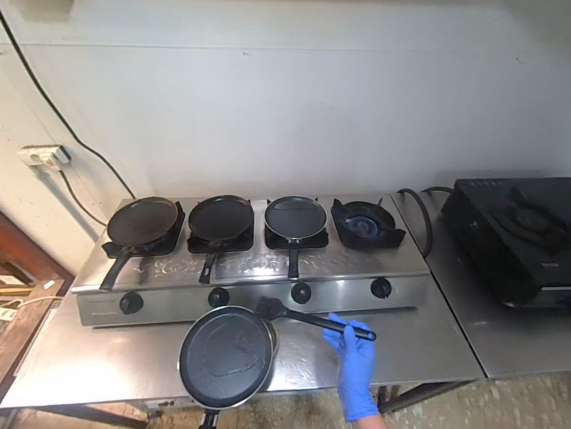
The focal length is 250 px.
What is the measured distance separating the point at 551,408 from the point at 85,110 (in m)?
2.402

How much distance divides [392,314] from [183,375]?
1.806ft

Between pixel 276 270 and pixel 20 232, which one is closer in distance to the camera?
pixel 276 270

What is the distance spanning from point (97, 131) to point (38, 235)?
0.784m

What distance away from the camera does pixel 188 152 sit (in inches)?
39.21

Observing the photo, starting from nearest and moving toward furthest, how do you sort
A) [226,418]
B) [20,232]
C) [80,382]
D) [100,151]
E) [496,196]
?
[80,382]
[496,196]
[100,151]
[226,418]
[20,232]

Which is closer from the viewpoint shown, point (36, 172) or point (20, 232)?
point (36, 172)

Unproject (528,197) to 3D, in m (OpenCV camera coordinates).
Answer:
(0.776, -0.053, 0.793)

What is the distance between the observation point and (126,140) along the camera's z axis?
0.914m

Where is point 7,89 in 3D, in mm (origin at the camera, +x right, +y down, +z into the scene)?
(-851, -382, 762)

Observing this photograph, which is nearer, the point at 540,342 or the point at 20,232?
the point at 540,342

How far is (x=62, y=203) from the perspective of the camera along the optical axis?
1088 millimetres

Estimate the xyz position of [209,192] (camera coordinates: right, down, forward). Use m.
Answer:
(-0.327, -0.097, 1.077)

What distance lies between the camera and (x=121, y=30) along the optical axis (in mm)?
725

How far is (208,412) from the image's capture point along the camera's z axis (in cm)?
43.3

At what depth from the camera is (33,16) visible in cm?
66.2

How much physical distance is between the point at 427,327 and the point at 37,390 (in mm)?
972

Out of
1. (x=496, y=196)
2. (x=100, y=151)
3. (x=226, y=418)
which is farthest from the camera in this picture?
(x=226, y=418)

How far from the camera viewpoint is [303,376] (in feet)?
1.960

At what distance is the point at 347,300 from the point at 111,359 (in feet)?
2.152

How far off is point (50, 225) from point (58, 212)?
108 mm

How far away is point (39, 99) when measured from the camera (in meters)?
0.789

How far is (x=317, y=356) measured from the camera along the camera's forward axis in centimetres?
61.7
